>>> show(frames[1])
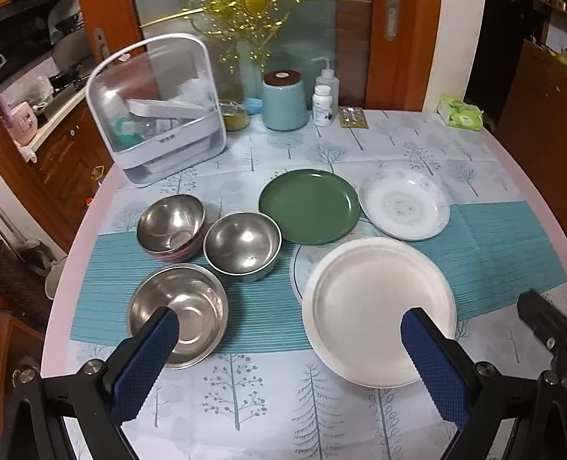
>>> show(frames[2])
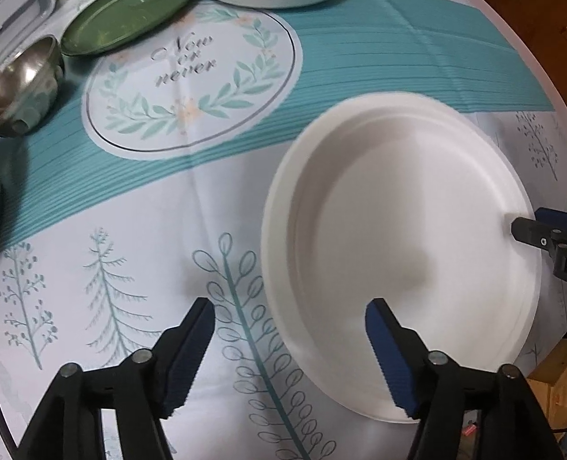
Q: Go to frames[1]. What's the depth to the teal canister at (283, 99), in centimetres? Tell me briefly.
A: Somewhere near 57.2 centimeters.
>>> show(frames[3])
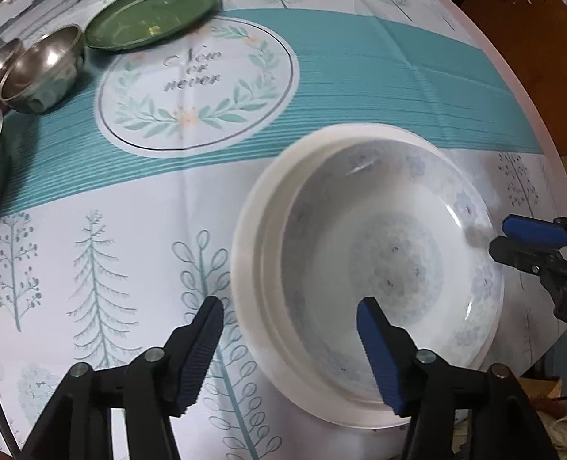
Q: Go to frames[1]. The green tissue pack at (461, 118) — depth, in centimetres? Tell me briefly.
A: It's 63.0 centimeters away.
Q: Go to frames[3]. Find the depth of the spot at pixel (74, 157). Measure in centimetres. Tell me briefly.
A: It's 17.8 centimeters away.
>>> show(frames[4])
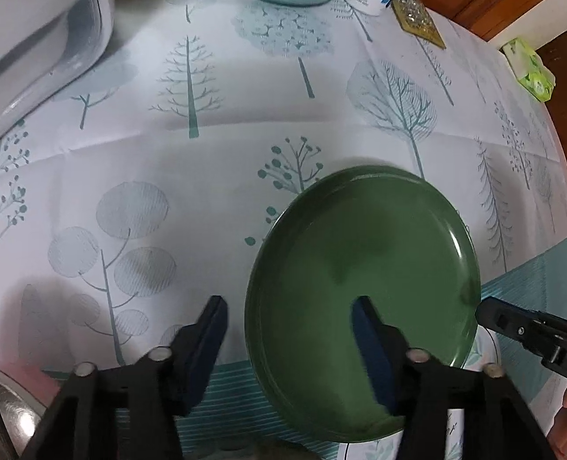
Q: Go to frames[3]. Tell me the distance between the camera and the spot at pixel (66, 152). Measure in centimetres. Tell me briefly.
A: 17.8 centimeters.
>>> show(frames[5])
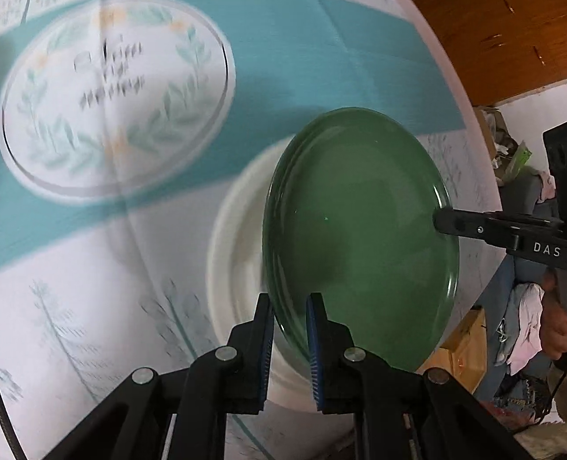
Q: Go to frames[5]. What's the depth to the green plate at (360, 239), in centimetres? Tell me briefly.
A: Around 17.8 centimeters.
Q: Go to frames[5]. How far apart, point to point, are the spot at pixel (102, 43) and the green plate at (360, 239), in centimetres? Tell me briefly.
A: Somewhere around 26.2 centimeters.
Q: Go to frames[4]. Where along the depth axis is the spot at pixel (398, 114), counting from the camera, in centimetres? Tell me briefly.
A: The depth is 19.4 centimeters.
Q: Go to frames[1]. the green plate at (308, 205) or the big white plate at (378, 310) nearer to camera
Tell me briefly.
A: Pretty sure it's the big white plate.
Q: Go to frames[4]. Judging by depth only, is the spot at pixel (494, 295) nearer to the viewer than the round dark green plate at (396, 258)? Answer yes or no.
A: No.
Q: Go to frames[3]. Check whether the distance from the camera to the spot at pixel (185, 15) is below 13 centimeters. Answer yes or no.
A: No.
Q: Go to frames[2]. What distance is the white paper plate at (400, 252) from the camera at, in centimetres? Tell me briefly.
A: Its depth is about 16.2 centimeters.
